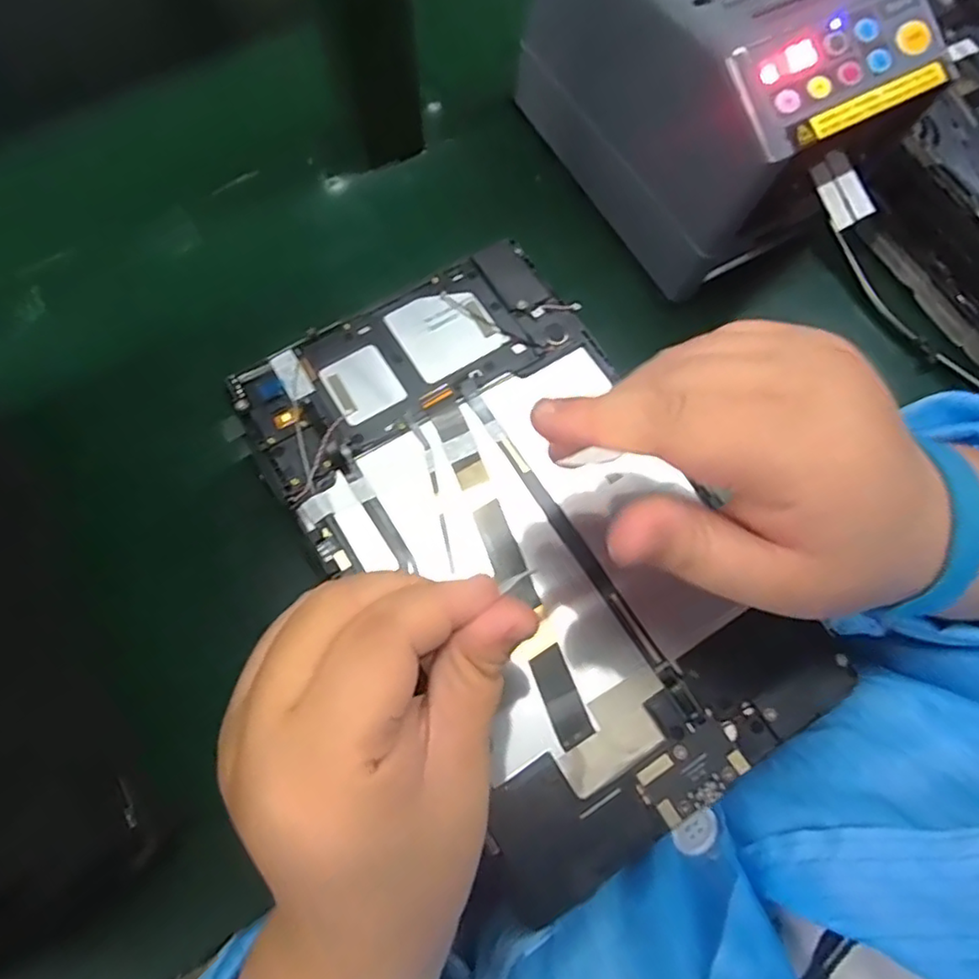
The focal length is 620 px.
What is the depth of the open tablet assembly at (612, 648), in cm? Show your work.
Endpoints: (335, 322), (700, 809)
Actual span: about 24.1 cm
Span in the image = sqrt((700 - 335)^2 + (809 - 322)^2) = 609 px
Depth = focal length * actual span / span in the image = 620 * 24.1 / 609 = 24.5 cm
